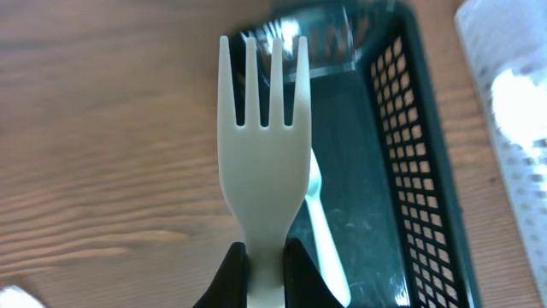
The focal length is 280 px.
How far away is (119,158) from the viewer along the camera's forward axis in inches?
10.88

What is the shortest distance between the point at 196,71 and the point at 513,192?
1.041ft

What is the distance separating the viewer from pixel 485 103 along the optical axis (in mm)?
254

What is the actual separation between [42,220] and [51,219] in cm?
1.0

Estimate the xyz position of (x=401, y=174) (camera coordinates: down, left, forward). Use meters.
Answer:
(0.016, -0.106, 0.233)

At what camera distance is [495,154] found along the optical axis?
25.5 cm

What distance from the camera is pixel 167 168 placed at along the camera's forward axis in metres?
0.27

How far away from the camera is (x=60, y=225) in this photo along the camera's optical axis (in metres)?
0.28

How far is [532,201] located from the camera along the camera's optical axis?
0.749 ft

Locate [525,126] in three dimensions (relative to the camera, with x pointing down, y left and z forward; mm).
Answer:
(-24, -209, 230)

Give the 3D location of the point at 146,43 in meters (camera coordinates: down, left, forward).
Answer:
(-0.114, 0.131, 0.281)

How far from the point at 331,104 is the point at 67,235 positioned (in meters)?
0.29

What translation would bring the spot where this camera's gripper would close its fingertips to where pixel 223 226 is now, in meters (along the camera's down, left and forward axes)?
(0.035, 0.049, 0.172)

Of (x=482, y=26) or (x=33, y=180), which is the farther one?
(x=33, y=180)

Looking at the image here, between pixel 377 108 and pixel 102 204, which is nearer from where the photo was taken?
pixel 377 108

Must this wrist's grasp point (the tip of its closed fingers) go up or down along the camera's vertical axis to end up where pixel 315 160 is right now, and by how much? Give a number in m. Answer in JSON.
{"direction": "up", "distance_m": 0.028}

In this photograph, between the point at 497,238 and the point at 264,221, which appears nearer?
the point at 264,221

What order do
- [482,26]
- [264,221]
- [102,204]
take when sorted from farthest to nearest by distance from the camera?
[102,204]
[482,26]
[264,221]

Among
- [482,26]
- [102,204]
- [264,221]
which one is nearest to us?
[264,221]

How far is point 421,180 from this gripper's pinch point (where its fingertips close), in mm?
157

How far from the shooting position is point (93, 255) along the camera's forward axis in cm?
27.3

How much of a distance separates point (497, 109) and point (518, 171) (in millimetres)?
56

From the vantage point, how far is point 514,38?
209 mm

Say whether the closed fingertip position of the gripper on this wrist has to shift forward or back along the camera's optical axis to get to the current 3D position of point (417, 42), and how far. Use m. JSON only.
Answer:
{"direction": "forward", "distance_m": 0.085}

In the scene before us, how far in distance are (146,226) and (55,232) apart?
0.311 feet

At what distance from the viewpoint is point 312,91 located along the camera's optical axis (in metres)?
0.26

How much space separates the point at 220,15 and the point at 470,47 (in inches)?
9.55
